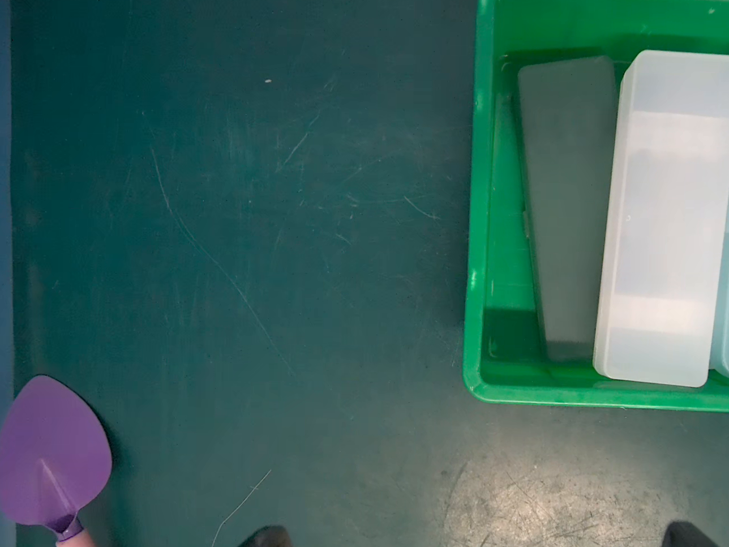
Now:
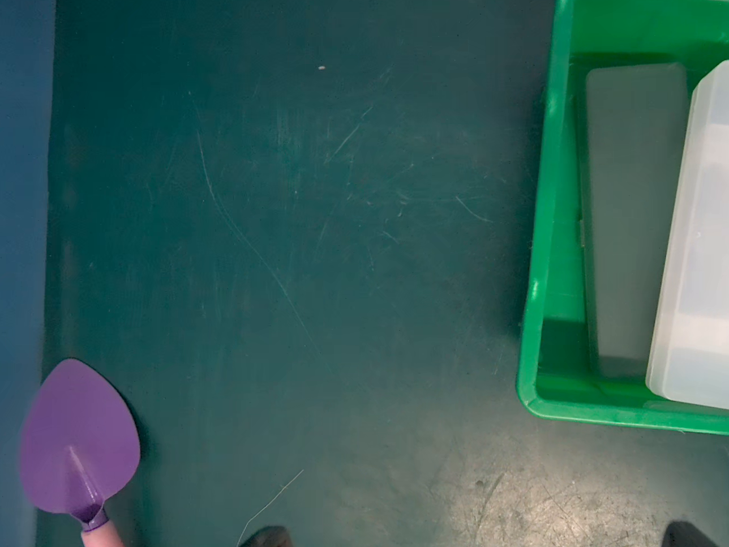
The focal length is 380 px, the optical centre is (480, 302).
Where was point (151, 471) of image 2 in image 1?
[124, 479]
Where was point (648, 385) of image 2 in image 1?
[595, 366]
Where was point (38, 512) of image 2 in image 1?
[17, 527]
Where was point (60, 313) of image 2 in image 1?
[29, 332]
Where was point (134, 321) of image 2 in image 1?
[100, 336]
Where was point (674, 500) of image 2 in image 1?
[635, 479]
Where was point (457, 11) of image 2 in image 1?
[395, 19]
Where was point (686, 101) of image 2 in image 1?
[615, 92]
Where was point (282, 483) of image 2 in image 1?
[252, 484]
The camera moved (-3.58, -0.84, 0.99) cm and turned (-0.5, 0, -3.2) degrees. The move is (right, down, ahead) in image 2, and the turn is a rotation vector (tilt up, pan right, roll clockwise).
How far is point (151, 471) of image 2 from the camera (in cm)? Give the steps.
Match in image 1: (124, 479)
Lens distortion: small, but non-square pixels can throw off triangulation
Estimated depth: about 29.2 cm
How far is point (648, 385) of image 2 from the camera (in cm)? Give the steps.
Match in image 1: (595, 366)
Lens distortion: small
Without the rotation = (595, 366) rotated by (0.5, 0, 3.2) degrees = (591, 369)
Disparity in x = 591 - 648 = -57 px
Pixels from centre = 591 - 480 = 111 px
Depth = (focal length * move right - pixels from centre * move ahead) / disparity = (380 * (-3.58) - 111 * 0.99) / (-57) = (-1360.4 - 109.89) / (-57) = -1470.29 / (-57) = 25.8 cm
